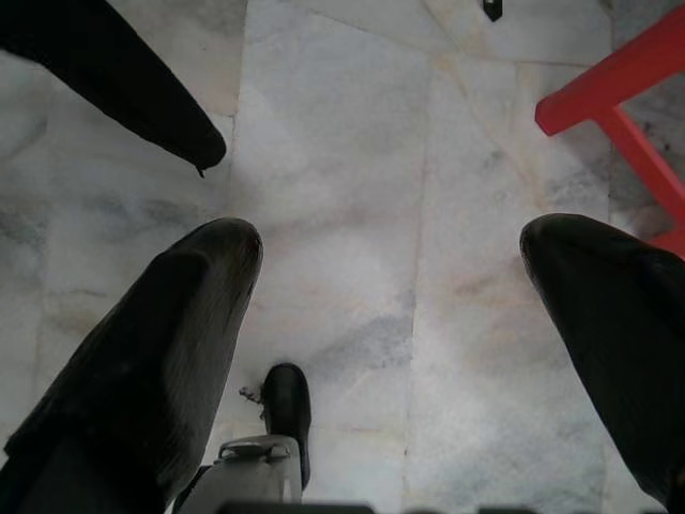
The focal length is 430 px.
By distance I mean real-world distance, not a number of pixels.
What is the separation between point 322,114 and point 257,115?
4.29 inches

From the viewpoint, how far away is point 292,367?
2.206 ft

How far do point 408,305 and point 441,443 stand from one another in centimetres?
22.3

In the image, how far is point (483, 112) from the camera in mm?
731

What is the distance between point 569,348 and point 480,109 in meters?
0.72

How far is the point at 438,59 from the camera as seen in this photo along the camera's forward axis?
737 mm

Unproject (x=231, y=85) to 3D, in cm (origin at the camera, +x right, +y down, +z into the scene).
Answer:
(-18.5, -27.7, 72.5)

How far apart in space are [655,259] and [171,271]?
0.08m

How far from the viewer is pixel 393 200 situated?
711 millimetres

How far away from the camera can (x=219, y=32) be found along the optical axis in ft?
2.41

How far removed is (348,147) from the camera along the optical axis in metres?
0.72

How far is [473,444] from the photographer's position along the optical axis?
67.7cm

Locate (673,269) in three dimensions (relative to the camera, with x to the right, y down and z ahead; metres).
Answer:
(0.052, 0.003, 0.066)

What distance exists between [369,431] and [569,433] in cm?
32.1

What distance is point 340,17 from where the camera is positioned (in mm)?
740

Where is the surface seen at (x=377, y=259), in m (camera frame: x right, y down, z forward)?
(0.058, 0.015, 0.701)

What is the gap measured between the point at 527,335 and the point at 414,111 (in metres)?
0.41

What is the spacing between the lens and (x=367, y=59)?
2.406 feet
